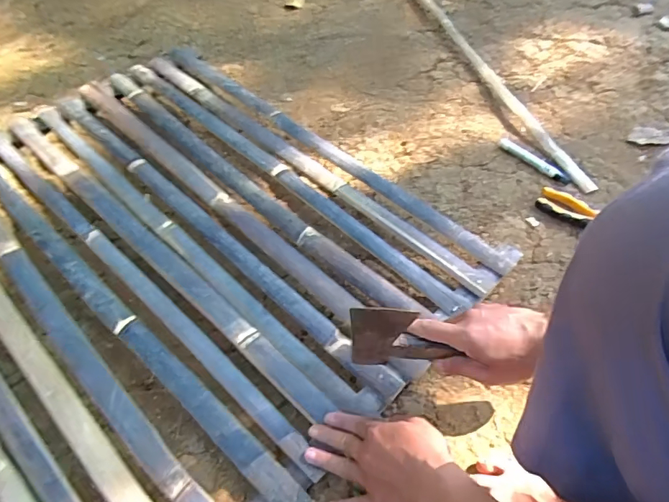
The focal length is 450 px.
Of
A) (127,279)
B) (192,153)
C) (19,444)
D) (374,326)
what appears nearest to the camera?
(374,326)

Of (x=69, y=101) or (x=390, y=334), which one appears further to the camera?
(x=69, y=101)

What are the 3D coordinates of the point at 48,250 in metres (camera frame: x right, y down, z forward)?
(-0.451, -0.001, 0.708)

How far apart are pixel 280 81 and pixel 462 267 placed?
0.630 m

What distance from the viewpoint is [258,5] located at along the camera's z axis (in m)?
1.258

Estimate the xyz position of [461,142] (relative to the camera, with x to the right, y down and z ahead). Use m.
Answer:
(0.246, -0.210, 0.872)

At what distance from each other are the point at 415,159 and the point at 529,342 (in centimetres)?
47.9

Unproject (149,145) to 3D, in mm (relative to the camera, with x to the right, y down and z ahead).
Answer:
(-357, -204, 871)

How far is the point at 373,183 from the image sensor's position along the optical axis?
30.23 inches

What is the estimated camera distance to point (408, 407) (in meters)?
0.557

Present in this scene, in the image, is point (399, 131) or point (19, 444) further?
point (399, 131)

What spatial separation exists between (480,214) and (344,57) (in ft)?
1.823

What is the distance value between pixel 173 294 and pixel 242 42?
762 mm

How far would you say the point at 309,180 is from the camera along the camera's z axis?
817 millimetres

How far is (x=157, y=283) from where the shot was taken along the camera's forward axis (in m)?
0.664

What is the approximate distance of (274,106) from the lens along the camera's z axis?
946mm

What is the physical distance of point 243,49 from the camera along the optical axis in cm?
111.8

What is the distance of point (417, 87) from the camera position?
3.251 ft

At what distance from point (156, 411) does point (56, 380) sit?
0.442ft

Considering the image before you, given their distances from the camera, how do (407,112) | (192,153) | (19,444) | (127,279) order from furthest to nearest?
1. (407,112)
2. (192,153)
3. (127,279)
4. (19,444)

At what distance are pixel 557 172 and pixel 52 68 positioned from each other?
3.911ft

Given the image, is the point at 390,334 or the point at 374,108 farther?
the point at 374,108

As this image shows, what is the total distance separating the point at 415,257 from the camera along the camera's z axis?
2.334 ft
